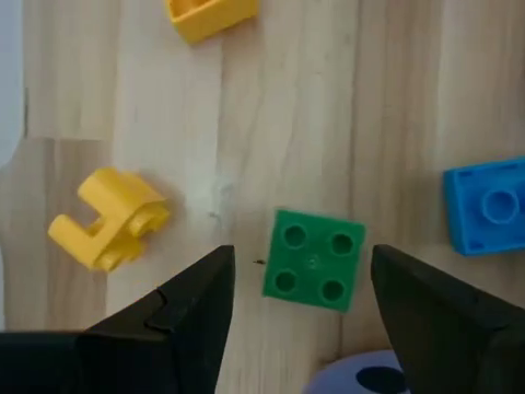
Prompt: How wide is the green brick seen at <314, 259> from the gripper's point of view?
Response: Close to 3.1 centimetres.

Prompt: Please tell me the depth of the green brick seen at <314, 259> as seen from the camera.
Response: Maybe 12.6 centimetres.

